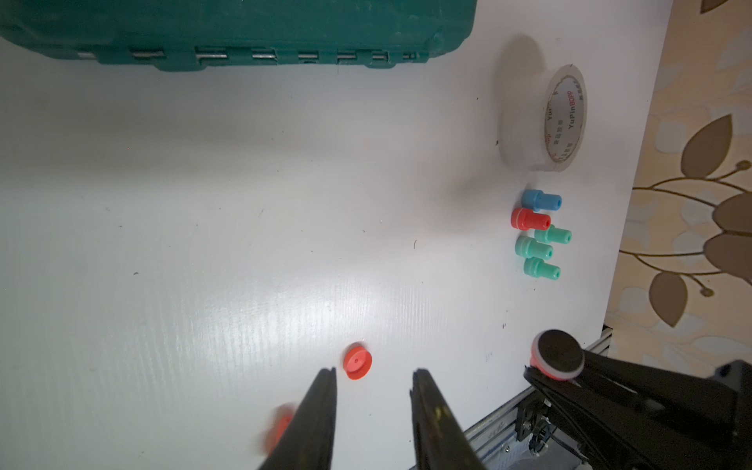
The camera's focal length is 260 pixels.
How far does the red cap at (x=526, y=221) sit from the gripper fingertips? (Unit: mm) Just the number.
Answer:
298
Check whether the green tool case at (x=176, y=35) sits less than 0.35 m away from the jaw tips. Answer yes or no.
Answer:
yes
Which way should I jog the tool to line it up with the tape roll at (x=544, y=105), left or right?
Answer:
right
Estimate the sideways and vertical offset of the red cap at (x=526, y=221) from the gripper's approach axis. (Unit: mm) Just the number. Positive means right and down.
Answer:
[185, 43]
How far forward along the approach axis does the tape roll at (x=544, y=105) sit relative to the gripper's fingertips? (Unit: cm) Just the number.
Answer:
21.4
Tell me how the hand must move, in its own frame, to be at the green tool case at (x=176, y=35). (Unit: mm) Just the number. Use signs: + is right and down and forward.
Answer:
[-84, -109, 73]
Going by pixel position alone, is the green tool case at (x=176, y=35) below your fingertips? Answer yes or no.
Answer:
no
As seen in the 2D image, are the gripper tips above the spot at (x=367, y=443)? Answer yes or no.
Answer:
yes
